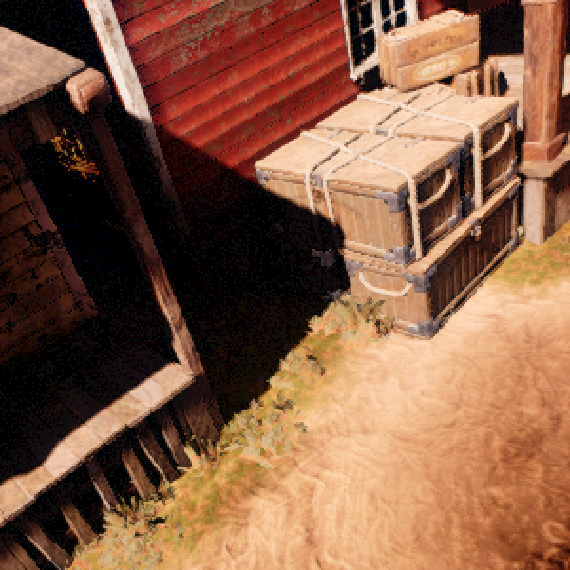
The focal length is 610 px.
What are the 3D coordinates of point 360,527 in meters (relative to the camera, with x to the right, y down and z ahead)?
(0.62, 2.04, 4.94)

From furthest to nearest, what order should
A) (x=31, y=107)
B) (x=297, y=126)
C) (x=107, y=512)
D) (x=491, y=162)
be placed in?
(x=297, y=126)
(x=491, y=162)
(x=107, y=512)
(x=31, y=107)

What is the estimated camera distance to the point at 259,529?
201 inches

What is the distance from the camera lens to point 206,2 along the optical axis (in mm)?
7128

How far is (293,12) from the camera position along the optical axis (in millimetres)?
8002

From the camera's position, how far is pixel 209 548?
5.03 m

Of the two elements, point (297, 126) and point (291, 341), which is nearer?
point (291, 341)

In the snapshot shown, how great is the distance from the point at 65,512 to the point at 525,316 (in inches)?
200

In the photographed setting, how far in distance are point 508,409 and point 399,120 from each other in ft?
11.0

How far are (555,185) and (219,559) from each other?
18.8 feet

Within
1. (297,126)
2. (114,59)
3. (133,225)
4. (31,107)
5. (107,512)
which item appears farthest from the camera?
(297,126)

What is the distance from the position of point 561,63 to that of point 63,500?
21.8 ft

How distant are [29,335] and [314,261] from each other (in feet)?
11.1

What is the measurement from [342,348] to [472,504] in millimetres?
2462

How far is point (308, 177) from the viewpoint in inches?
264

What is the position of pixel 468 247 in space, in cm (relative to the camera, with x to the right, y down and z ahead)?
(196, -34, 703)

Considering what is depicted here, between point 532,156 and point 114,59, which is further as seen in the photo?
point 532,156

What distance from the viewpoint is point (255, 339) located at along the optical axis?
24.6 feet

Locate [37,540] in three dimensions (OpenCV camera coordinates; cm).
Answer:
(-216, 222, 482)

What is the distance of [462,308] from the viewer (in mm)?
7157

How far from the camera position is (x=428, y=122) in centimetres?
709

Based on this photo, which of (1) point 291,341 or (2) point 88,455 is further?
(1) point 291,341

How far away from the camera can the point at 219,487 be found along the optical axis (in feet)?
18.4
